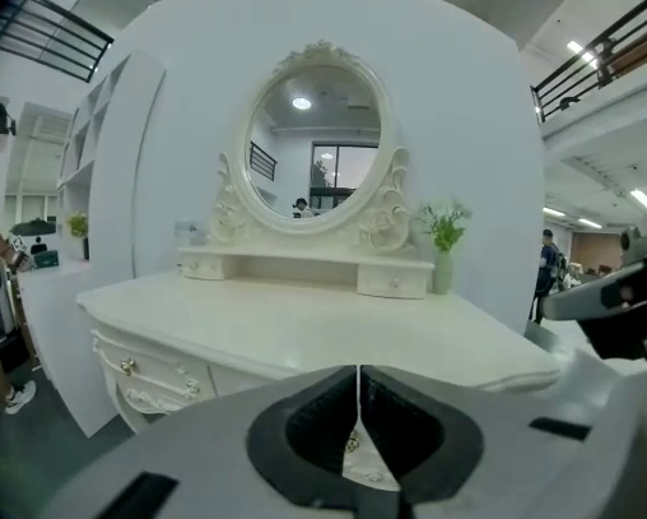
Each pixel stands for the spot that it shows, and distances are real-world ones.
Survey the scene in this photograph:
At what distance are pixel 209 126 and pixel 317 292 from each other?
0.785 metres

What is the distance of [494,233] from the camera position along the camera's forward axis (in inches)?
19.72

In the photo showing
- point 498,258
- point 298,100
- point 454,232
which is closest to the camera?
point 454,232

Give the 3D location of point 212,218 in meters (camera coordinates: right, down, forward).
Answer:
(-0.395, -0.144, 0.641)

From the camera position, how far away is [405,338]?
9.81 inches

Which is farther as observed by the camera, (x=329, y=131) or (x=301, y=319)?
(x=329, y=131)

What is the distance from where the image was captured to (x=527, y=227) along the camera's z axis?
18.28 inches

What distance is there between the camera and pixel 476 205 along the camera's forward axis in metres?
0.507

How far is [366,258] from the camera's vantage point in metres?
0.444

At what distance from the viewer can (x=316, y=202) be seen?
24.37 inches

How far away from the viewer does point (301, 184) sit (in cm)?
62.6

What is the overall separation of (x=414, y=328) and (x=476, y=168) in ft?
1.970

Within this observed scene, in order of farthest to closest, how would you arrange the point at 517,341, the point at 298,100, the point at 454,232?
the point at 298,100
the point at 454,232
the point at 517,341

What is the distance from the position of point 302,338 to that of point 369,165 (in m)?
0.536

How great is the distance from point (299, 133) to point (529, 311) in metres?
1.117

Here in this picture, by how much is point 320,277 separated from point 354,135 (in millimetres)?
468

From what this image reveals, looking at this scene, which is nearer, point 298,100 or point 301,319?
point 301,319

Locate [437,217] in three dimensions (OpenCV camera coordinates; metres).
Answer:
(0.272, -0.105, 0.407)

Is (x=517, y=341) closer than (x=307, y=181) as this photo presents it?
Yes

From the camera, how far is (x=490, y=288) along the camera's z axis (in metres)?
0.521

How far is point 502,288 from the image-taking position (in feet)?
1.675

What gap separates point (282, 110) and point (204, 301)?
675 mm

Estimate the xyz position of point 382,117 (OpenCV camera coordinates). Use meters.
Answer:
(0.166, -0.437, 0.494)
